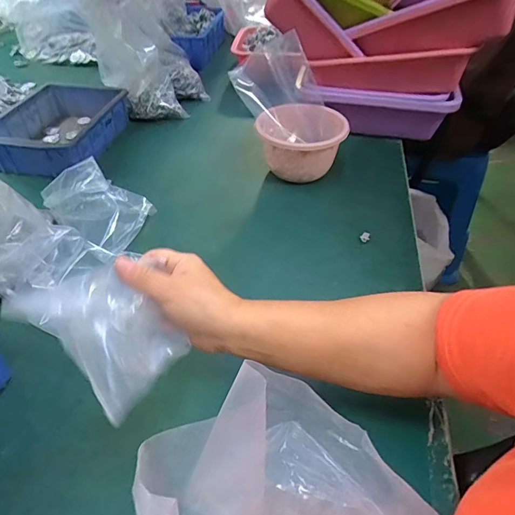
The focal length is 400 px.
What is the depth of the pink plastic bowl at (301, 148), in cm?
68.7
